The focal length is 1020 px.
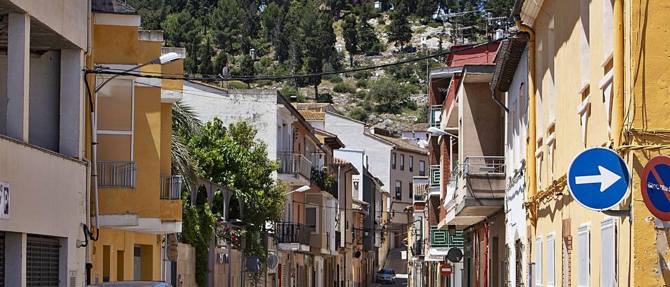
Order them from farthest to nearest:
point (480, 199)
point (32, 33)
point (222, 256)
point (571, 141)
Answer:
point (222, 256), point (480, 199), point (32, 33), point (571, 141)

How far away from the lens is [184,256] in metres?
28.2

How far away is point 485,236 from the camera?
97.2 feet

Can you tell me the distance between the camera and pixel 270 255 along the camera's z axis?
1510 inches

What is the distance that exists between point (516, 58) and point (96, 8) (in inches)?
330

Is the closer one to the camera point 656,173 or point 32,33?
point 656,173

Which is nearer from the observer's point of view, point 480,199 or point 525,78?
point 525,78

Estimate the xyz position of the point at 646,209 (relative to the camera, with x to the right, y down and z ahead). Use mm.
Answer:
(2789, 589, 9117)

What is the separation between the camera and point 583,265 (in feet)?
40.8

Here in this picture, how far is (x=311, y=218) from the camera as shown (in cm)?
5594

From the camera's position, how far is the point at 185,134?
3328 centimetres

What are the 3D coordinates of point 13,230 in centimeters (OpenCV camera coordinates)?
(-457, 124, 1447)

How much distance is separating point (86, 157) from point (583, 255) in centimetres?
1019

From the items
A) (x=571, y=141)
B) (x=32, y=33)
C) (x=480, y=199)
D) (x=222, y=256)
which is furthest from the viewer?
(x=222, y=256)

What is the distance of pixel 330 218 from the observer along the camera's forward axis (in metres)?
60.5

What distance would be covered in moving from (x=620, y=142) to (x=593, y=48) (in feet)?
6.02

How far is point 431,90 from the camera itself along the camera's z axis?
137 feet

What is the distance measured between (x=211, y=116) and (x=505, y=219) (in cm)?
2262

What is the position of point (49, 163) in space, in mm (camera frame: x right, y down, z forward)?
(-4548, 313, 16234)

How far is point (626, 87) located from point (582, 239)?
10.8ft

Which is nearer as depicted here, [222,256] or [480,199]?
[480,199]

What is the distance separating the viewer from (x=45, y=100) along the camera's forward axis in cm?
1780

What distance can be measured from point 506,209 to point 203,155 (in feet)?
53.0
